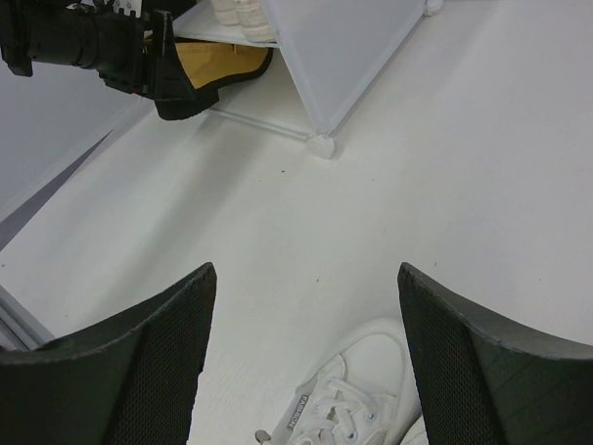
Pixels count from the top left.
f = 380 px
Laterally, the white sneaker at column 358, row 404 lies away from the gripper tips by 0.036 m to the right.
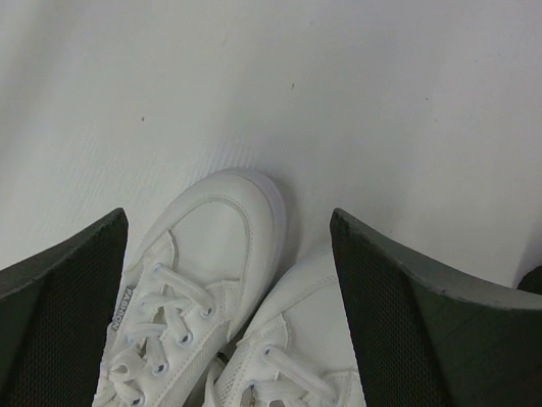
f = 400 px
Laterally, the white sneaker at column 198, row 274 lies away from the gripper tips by 0.017 m to the left.
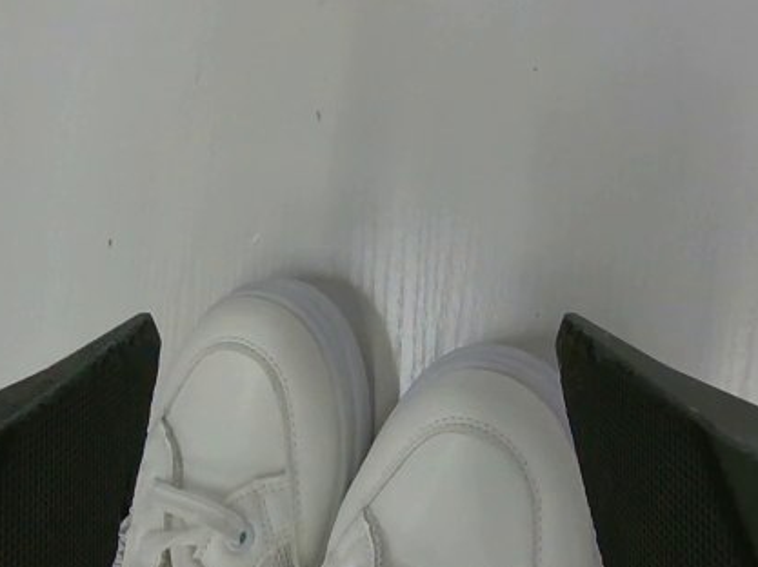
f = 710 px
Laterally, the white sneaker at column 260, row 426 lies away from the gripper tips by 0.033 m to the left.
